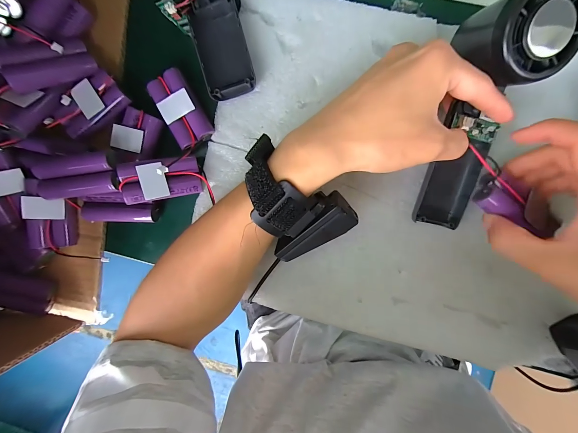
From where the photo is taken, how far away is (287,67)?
0.228 metres

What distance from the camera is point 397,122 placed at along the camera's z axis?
149 mm

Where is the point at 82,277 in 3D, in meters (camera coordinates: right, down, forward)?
(-0.215, 0.063, 0.268)

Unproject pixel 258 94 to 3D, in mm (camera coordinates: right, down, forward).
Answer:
(-27, -110, 233)

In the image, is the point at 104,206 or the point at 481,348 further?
the point at 104,206

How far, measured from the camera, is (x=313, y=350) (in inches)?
13.42

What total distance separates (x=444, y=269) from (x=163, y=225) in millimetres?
276

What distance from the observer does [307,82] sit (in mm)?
229

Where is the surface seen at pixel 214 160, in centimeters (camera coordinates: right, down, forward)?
(-7.1, -5.3, 24.5)

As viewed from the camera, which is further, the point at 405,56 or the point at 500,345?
the point at 500,345

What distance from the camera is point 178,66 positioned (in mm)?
238

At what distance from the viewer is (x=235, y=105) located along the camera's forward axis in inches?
9.30

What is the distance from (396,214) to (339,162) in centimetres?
11.0

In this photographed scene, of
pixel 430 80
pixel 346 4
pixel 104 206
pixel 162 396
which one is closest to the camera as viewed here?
pixel 430 80

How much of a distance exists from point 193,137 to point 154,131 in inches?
1.55

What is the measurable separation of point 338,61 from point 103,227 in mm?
278

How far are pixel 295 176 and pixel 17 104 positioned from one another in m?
0.242

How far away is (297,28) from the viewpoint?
0.224 meters

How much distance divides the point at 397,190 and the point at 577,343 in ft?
0.563

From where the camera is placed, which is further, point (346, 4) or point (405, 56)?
point (346, 4)

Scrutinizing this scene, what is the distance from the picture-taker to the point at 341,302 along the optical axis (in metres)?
0.244

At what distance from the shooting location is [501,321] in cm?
22.9

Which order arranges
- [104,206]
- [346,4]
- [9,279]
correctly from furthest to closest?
[9,279]
[104,206]
[346,4]
